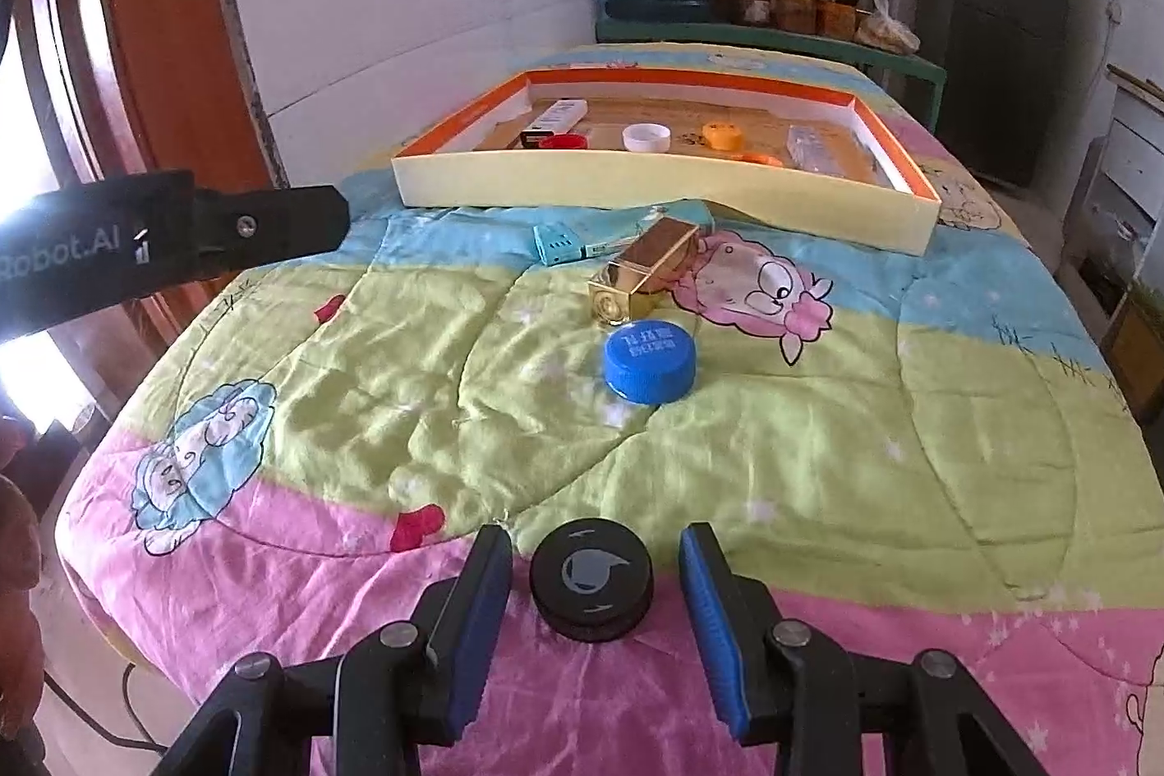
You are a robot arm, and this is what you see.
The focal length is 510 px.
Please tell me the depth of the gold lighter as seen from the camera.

Its depth is about 17.9 cm.

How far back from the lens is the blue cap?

The depth is 15.8 cm.

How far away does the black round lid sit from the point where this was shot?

Maybe 11.2 cm.

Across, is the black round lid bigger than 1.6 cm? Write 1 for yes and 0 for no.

1

